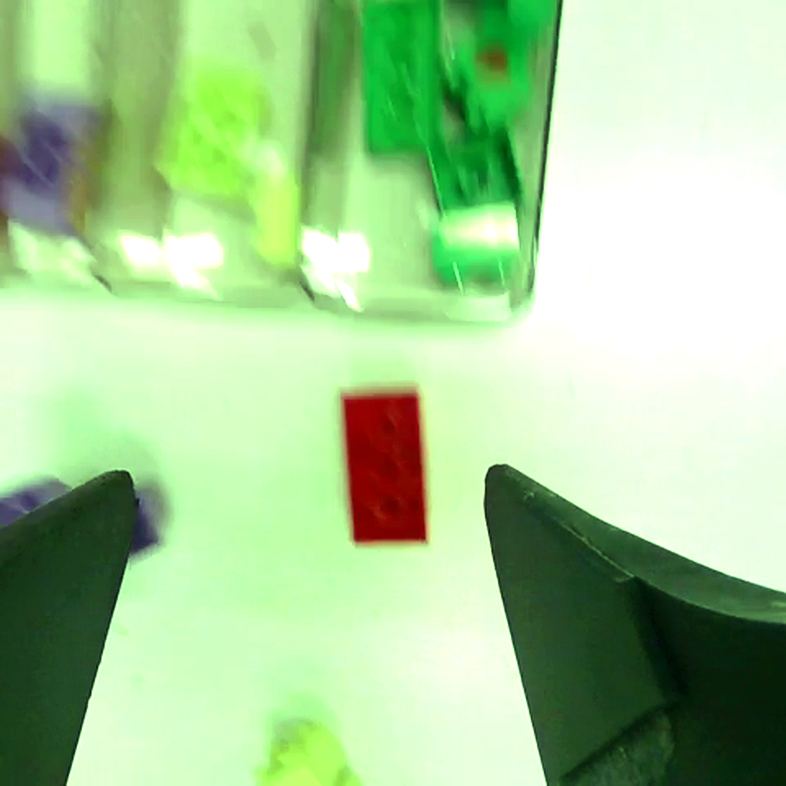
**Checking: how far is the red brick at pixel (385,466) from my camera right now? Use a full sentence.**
The camera depth at the red brick at pixel (385,466) is 27 cm.

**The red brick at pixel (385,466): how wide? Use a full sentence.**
The red brick at pixel (385,466) is approximately 3 cm in width.

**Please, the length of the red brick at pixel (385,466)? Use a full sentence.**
The overall length of the red brick at pixel (385,466) works out to 6 cm.

